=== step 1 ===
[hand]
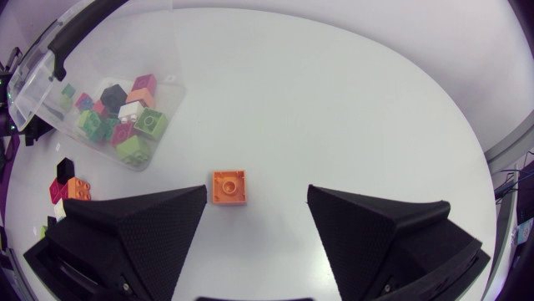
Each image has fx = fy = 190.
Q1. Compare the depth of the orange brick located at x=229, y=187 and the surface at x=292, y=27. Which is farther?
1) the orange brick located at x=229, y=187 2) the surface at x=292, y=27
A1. 2

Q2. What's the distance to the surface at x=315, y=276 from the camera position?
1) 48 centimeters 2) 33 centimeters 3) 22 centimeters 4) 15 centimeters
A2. 4

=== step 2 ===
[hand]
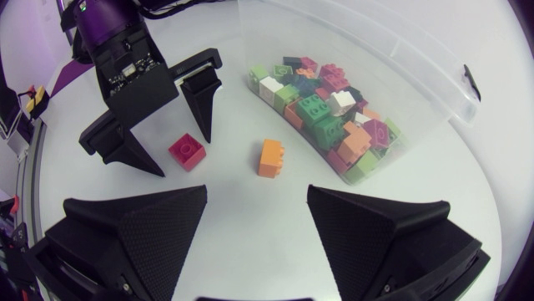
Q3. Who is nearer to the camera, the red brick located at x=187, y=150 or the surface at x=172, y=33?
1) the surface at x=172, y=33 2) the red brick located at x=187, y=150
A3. 2

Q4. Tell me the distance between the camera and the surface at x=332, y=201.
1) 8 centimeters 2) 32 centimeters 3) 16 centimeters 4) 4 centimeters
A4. 1

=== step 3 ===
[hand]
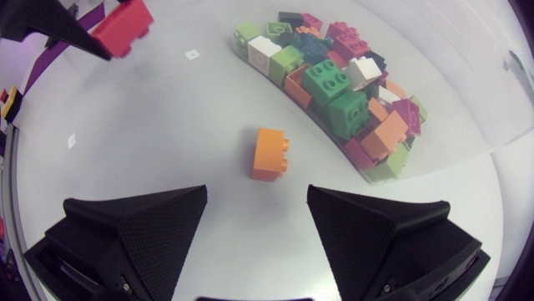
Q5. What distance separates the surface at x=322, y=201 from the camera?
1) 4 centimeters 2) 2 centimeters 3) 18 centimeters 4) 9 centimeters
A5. 4

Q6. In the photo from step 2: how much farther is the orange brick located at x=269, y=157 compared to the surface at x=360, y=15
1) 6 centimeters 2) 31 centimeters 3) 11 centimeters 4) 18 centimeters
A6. 3

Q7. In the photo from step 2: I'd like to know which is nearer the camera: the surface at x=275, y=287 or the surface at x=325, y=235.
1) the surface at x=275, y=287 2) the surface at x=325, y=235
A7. 2

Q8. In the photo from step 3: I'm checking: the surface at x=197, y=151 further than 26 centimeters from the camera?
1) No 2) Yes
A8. 1

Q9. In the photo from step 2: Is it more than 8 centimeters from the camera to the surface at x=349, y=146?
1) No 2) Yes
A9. 2

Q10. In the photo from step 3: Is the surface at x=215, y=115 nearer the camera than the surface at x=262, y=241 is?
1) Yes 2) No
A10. 2

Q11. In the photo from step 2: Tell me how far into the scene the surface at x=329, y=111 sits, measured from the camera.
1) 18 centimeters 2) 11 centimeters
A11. 1

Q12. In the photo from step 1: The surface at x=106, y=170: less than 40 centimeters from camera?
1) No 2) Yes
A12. 2

